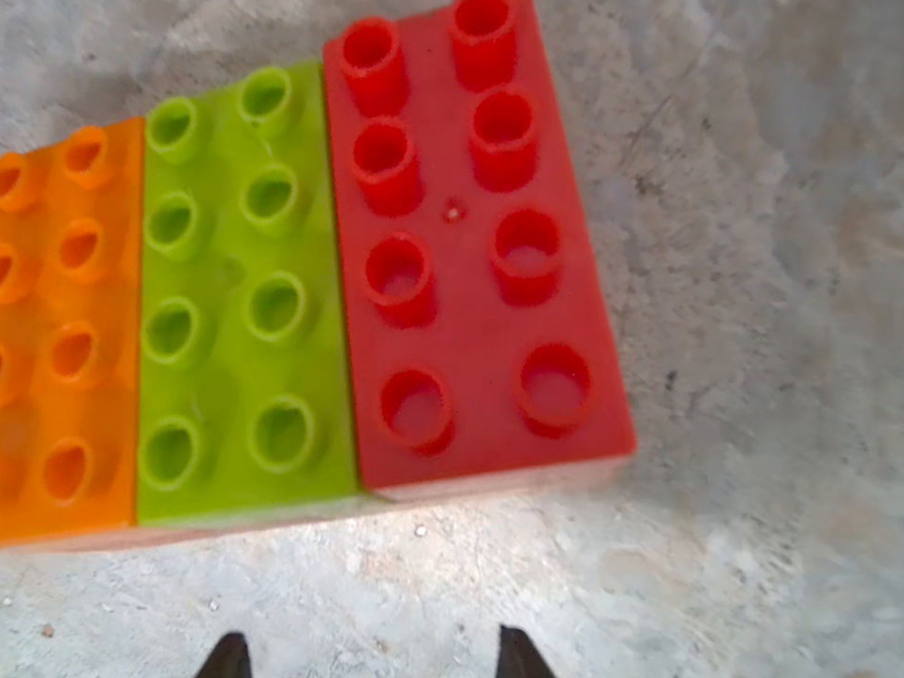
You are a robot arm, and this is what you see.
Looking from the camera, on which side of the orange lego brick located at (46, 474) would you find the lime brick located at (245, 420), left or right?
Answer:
right
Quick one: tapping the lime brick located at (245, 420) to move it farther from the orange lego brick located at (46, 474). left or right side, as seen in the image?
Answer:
left
